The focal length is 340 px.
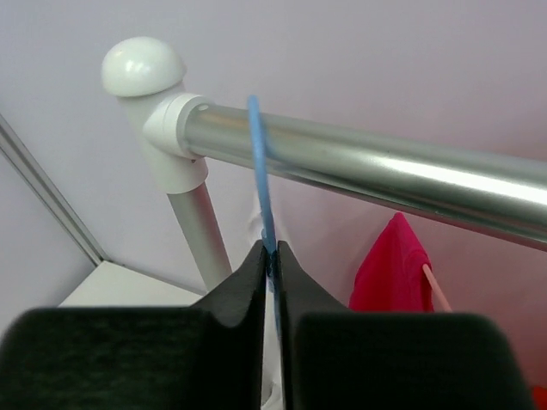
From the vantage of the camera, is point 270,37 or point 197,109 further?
point 270,37

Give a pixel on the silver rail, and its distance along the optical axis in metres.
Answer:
(384, 166), 0.087 metres

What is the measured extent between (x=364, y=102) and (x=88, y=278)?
0.755 m

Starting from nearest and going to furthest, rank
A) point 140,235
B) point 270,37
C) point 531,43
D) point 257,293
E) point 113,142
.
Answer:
point 257,293 → point 531,43 → point 270,37 → point 113,142 → point 140,235

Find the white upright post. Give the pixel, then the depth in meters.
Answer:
(199, 230), 0.179 meters

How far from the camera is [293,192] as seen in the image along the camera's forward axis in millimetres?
406

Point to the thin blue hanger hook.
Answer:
(260,162)

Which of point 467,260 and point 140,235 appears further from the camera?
point 140,235

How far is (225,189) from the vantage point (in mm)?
455

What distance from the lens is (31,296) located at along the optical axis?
70.3 centimetres

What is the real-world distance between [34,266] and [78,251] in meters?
0.096

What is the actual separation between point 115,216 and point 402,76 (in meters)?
0.576

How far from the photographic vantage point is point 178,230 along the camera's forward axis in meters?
0.586

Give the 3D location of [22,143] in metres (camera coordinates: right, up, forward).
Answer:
(-0.458, 0.113, 0.613)

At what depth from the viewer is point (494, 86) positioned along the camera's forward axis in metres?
0.246

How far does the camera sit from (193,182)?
156mm

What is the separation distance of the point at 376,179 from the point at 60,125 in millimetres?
575

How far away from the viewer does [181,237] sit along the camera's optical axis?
0.598 meters

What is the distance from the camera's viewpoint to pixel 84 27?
0.372 meters

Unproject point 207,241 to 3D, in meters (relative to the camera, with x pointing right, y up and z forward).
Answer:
(-0.036, -0.020, 0.186)
